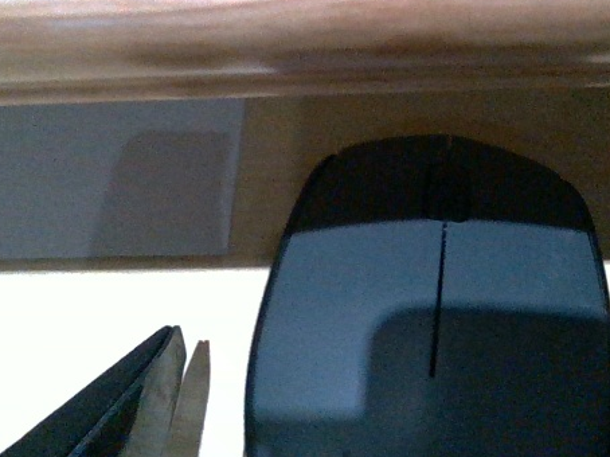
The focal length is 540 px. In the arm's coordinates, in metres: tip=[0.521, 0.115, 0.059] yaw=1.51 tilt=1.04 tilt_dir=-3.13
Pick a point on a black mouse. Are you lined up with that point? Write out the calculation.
Black mouse: pixel (431, 339)
Going straight down, the gripper lands at: (386, 342)
Error right in the picture ≈ 0.008 m
Error up in the picture ≈ -0.005 m
Picture right, in the arm's axes = (cos(yaw), sin(yaw)) = (cos(1.51), sin(1.51)) = (0.061, 0.998)
Picture up, in the arm's axes = (-sin(yaw), cos(yaw)) = (-0.998, 0.061)
Move = error right * picture right + error up * picture up = 0.008 * (0.061, 0.998) + (-0.005) * (-0.998, 0.061) = (0.005, 0.008) m
Goal = tip + move = (0.521, 0.115) + (0.005, 0.008) = (0.526, 0.123) m
Distance to move = sqrt(0.005^2 + 0.008^2) = 0.009 m
Lined up (within 0.02 m)? 0.009 < 0.02, so yes
